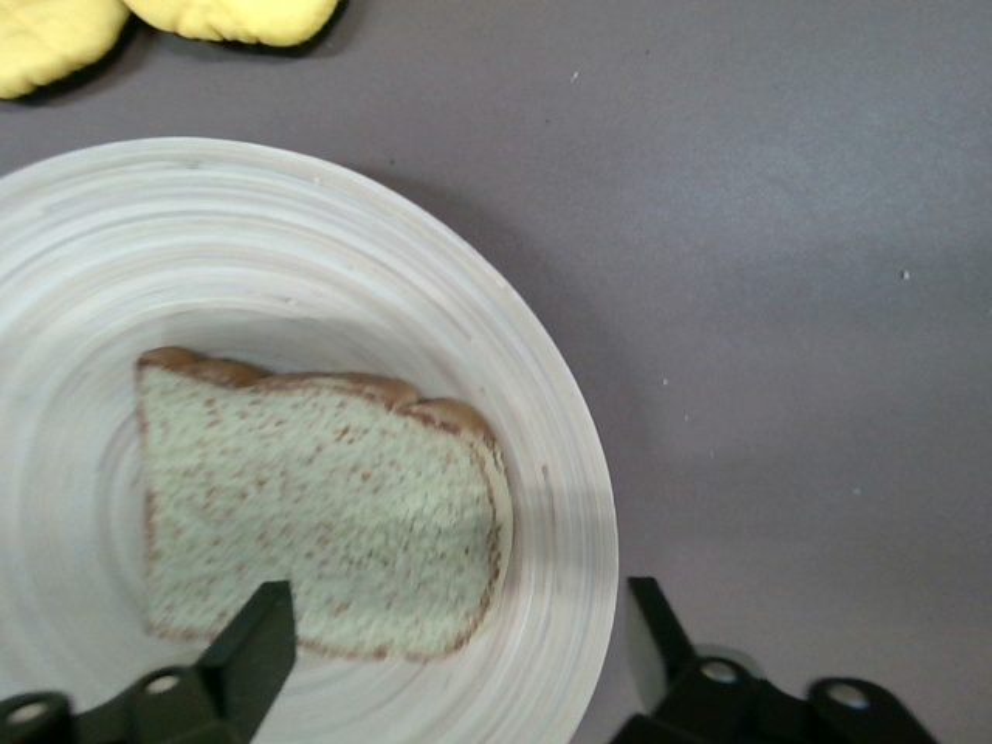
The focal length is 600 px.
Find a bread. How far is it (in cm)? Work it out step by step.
Pixel: (346, 487)
Edges: (149, 489), (510, 532)
Span in the image = √((510 − 149)² + (532 − 489)²) = 364 px
True span ≈ 13.0 cm
Depth = focal length × true span / span in the image = 600 × 13.0 / 364 = 21.4 cm
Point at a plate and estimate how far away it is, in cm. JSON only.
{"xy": [267, 256], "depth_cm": 20.2}
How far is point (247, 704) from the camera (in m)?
0.122
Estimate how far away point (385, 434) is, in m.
0.206
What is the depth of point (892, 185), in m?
0.221
